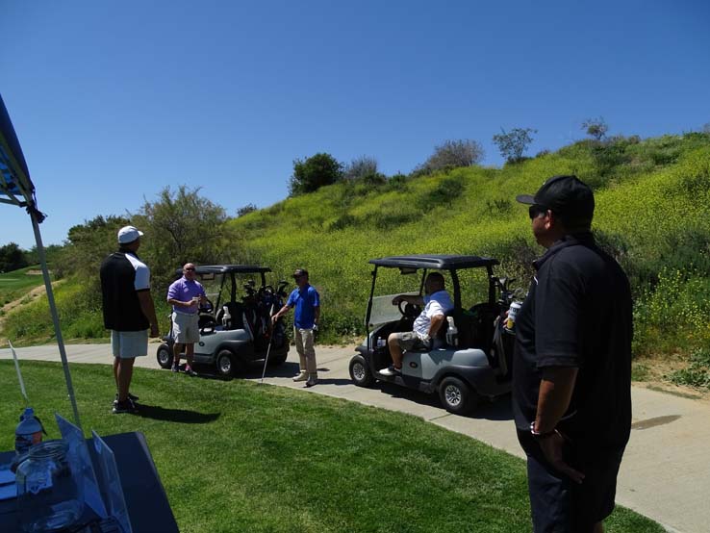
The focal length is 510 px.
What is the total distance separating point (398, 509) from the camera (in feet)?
11.5

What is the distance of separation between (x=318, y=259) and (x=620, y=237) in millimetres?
10680

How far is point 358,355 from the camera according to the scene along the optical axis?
7.20 metres

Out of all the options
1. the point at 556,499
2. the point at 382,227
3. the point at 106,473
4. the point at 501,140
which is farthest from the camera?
the point at 501,140

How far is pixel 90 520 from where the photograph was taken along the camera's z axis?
1.65 meters

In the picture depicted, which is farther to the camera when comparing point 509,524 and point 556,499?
point 509,524

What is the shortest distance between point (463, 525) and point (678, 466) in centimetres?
214

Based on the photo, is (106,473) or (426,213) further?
(426,213)

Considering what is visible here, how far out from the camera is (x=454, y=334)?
598cm

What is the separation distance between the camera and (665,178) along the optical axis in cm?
1714

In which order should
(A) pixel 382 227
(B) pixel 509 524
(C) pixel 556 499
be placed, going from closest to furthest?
(C) pixel 556 499 → (B) pixel 509 524 → (A) pixel 382 227

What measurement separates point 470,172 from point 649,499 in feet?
108

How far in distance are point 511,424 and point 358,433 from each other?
5.41 ft

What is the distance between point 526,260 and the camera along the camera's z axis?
456 inches

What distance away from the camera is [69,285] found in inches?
960

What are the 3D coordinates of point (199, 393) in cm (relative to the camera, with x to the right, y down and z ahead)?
(-206, 168, 675)

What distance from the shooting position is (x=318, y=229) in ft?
93.6

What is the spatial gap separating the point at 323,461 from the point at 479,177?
101 ft

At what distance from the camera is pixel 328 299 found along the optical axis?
1301 centimetres

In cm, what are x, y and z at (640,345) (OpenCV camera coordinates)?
(408, 114, 729)

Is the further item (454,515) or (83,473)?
(454,515)

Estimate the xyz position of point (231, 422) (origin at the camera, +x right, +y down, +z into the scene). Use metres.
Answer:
(-1.31, 1.66, 5.41)

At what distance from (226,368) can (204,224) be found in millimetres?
11865
